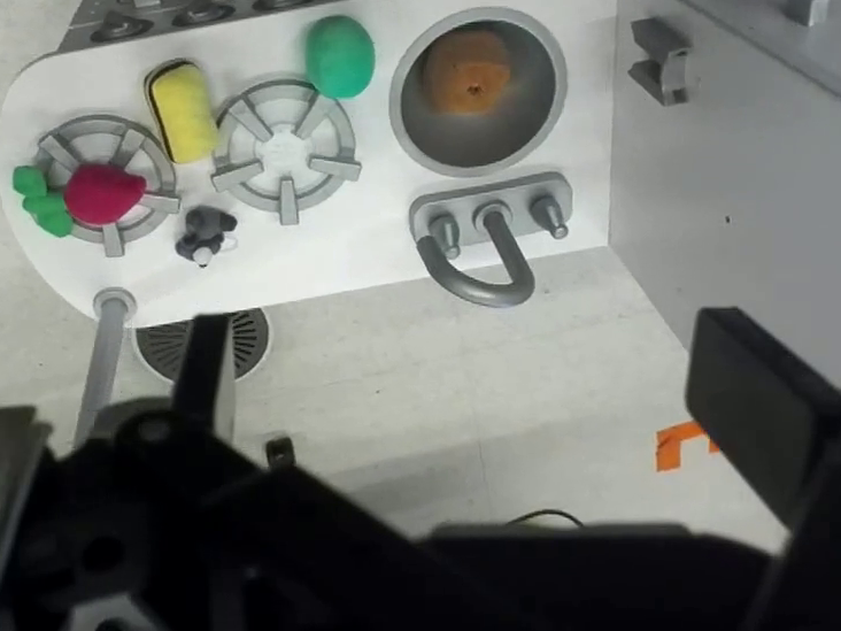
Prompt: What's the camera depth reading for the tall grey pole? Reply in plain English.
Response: About 812 millimetres from the camera.

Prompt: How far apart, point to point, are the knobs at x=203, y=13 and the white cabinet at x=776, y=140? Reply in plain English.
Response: roughly 475 millimetres

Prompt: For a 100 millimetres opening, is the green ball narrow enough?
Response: Yes.

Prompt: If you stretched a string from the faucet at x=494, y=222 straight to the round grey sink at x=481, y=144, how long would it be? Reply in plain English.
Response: About 80 millimetres apart.

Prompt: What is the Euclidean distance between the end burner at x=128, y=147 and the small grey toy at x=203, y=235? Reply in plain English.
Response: It comes to 111 millimetres.

